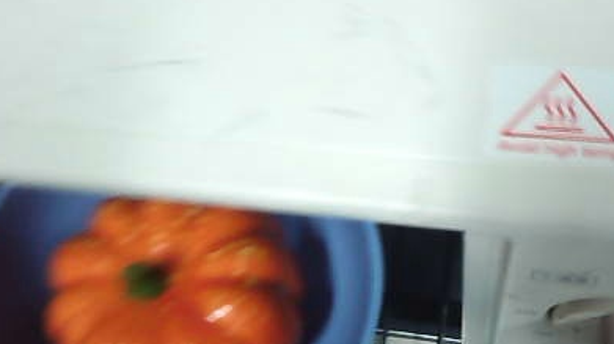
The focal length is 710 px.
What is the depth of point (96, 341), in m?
0.207
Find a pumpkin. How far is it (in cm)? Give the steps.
Pixel: (173, 318)
Edges: (47, 305), (300, 328)
Apparent size = √((300 − 47)² + (328 − 305)²) = 254 px
Physical size ≈ 7.7 cm
Distance from the camera = focal length × physical size / apparent size = 710 × 7.7 / 254 = 21.5 cm
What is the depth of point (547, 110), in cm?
13.9
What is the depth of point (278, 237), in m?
0.225
